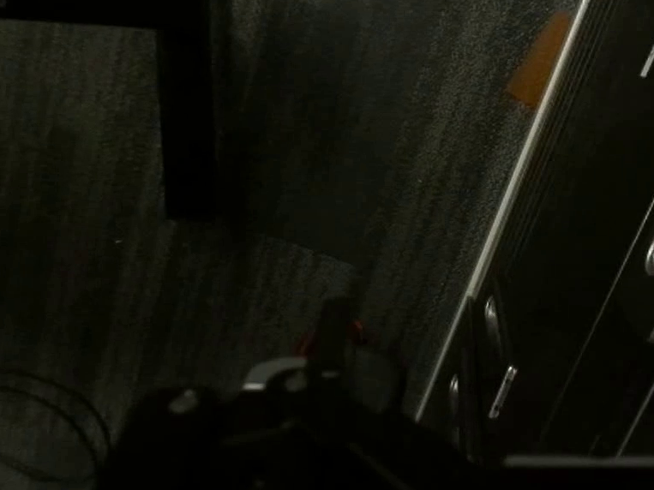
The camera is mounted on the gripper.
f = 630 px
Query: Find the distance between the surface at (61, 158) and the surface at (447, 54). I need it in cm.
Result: 59 cm.
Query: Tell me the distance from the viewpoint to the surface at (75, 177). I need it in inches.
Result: 40 in.
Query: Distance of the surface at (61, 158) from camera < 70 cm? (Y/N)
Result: N.
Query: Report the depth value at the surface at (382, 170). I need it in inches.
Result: 36 in.
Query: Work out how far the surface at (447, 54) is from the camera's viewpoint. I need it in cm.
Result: 84 cm.
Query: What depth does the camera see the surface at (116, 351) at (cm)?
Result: 109 cm.
